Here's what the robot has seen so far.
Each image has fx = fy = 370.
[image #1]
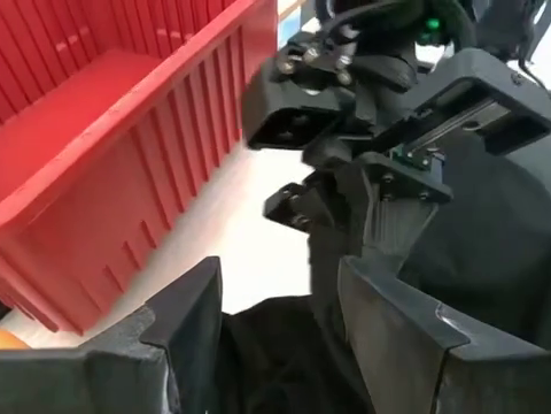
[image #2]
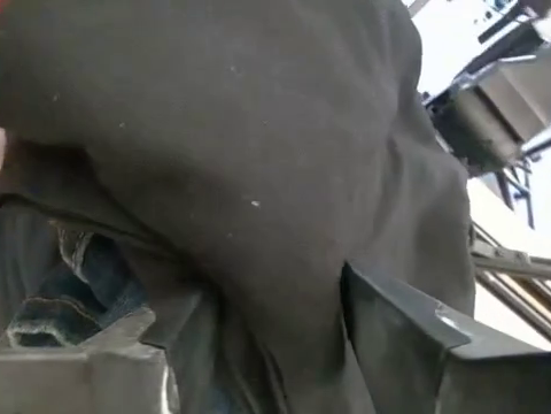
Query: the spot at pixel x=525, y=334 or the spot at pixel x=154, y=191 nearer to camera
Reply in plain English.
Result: That would be the spot at pixel x=154, y=191.
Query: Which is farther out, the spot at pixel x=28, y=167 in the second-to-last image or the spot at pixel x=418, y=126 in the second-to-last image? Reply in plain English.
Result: That's the spot at pixel x=28, y=167 in the second-to-last image.
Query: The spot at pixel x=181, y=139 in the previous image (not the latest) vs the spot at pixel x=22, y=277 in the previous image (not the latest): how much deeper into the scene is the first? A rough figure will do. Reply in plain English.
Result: Around 15 cm, I think.
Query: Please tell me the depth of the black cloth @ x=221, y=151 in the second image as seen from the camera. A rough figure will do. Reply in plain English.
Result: About 8 cm from the camera.
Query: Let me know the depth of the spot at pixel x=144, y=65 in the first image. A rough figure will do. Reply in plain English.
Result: The camera is 70 cm from the spot at pixel x=144, y=65 in the first image.
